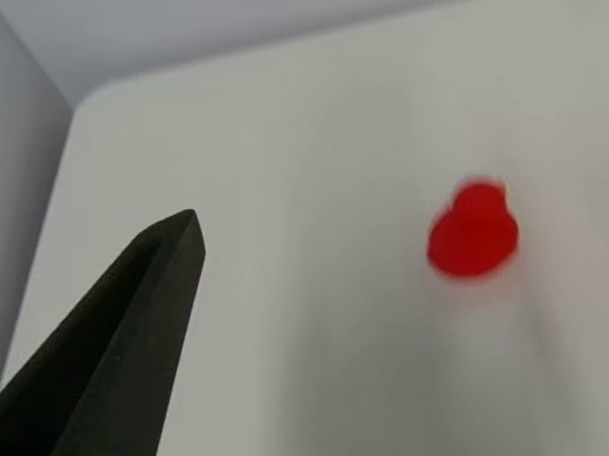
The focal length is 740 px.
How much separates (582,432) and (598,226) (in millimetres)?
115

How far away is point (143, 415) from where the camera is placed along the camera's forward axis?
0.321ft

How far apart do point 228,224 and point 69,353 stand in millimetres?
361

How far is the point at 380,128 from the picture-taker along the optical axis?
0.466 m

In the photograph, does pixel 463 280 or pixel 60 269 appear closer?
pixel 463 280

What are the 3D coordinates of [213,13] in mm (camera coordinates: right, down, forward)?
(-62, -153, 555)

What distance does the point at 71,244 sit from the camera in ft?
1.600

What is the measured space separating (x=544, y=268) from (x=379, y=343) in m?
0.092

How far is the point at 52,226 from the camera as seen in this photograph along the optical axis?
0.504 meters

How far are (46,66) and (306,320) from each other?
12.93 inches

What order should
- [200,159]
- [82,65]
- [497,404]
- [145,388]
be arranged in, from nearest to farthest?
[145,388], [497,404], [200,159], [82,65]

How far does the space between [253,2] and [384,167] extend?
0.182 meters

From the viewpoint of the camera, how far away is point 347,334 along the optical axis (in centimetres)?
37.8

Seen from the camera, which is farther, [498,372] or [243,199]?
[243,199]

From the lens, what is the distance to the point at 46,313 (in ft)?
1.498

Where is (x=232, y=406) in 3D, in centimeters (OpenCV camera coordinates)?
(-3.4, 8.9, 37.4)

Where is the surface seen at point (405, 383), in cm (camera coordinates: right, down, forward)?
(4.9, 7.5, 34.9)

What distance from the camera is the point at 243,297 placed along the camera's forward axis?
41.6 cm

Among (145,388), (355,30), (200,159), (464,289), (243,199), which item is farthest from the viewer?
(355,30)

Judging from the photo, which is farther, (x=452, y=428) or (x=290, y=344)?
(x=290, y=344)

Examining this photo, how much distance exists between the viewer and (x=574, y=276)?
35.4 cm

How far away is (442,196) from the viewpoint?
1.363 feet

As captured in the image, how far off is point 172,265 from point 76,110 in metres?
0.498
